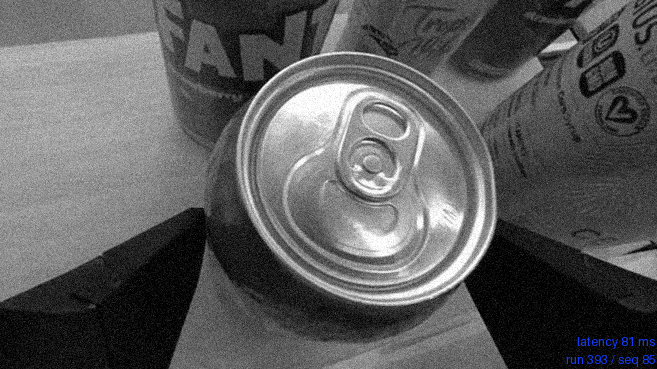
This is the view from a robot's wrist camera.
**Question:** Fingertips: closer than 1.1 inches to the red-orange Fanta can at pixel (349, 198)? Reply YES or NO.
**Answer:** NO

